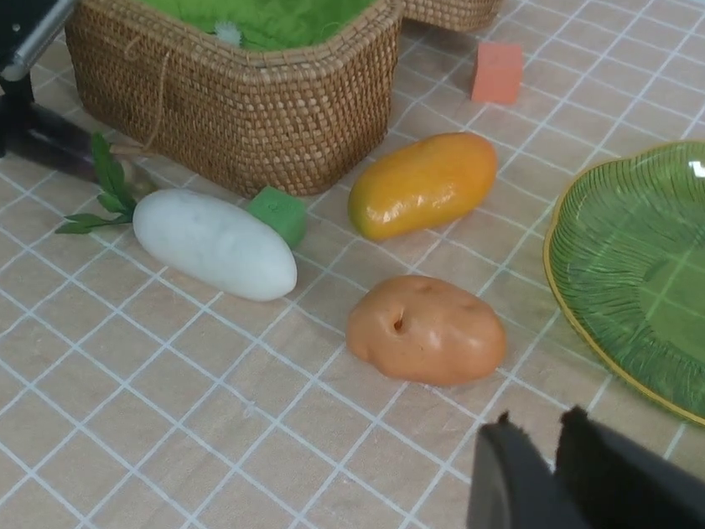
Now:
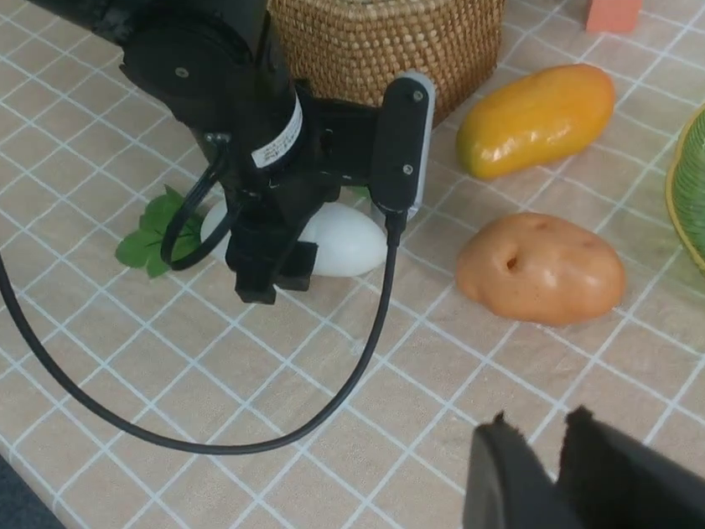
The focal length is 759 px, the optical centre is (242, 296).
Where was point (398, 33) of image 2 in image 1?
[291, 98]
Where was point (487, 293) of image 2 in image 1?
[376, 353]
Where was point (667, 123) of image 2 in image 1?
[546, 190]
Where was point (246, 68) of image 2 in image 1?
moved
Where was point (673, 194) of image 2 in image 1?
[551, 257]
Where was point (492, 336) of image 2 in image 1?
[382, 396]
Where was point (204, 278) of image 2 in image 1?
[95, 337]
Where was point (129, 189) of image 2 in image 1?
[18, 242]
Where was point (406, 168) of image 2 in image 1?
moved
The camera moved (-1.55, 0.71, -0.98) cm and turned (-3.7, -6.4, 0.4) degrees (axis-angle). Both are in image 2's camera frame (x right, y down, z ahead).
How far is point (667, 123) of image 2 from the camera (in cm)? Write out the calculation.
Match in image 1: (546, 190)
Lens distortion: small
Corrected for the turn = (546, 190) rotated by (3.7, 6.4, -0.4) degrees = (653, 130)
Shift in x = 653 - 667 = -14 px
Pixels from centre = 653 - 242 = 411 px
Depth = (focal length * move right - pixels from centre * move ahead) / shift = (759 * (-1.55) - 411 * (-0.98)) / (-14) = (-1176.45 - (-402.78)) / (-14) = -773.67 / (-14) = 55.3 cm
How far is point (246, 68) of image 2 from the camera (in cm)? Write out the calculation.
Match in image 1: it moved, so can't triangulate
Estimated depth: about 31.9 cm
